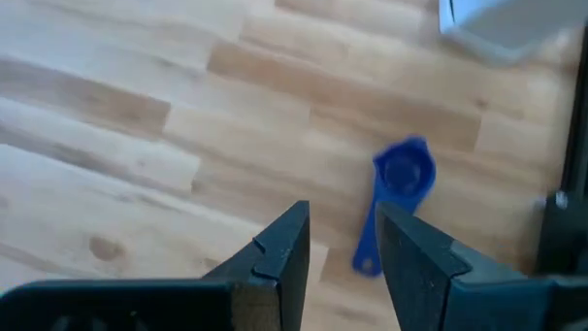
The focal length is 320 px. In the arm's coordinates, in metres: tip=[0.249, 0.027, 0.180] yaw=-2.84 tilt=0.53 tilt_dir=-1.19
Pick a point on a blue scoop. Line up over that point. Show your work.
Blue scoop: pixel (398, 193)
Going straight down, the gripper lands at: (336, 212)
Error right in the image ≈ 0.057 m
Error up in the image ≈ 0.017 m
Image right, in the arm's axes = (cos(yaw), sin(yaw)) = (cos(-2.84), sin(-2.84)) = (-0.955, -0.297)
Image up, in the arm's axes = (-sin(yaw), cos(yaw)) = (0.297, -0.955)
Move = error right × image right + error up × image up = 0.057 × (-0.955, -0.297) + 0.017 × (0.297, -0.955) = (-0.049, -0.033) m
Target = tip + move = (0.249, 0.027) + (-0.049, -0.033) = (0.200, -0.006) m
Distance to move = √((-0.049)² + (-0.033)²) = 0.059 m
Lined up already (within 0.02 m)? 0.059 ≥ 0.02, so no
